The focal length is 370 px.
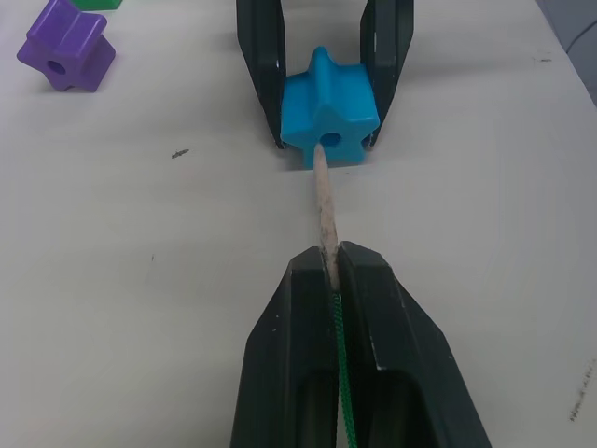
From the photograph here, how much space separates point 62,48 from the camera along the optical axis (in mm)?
157

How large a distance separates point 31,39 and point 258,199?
120mm

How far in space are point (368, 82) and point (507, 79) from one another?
0.219 ft

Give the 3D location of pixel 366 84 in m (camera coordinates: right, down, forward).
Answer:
(0.023, -0.047, 0.126)

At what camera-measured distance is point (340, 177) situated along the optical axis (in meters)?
0.135

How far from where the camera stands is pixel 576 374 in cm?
9.6

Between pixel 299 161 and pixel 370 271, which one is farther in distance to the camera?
pixel 299 161

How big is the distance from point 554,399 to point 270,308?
0.080 m

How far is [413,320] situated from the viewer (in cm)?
6.7

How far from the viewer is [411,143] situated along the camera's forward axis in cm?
13.9

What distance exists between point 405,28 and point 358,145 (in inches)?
1.69

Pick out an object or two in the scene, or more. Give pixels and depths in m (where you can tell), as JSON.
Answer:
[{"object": "blue block", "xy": [328, 111], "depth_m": 0.114}, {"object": "lace", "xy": [342, 355]}]

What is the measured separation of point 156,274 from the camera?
0.123 meters

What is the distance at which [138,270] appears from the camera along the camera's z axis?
12.5cm

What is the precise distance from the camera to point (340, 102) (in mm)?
118

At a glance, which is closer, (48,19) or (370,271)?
(370,271)

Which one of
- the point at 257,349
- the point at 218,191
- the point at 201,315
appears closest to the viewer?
the point at 257,349

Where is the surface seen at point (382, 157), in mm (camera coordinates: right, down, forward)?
(32, -24, 137)
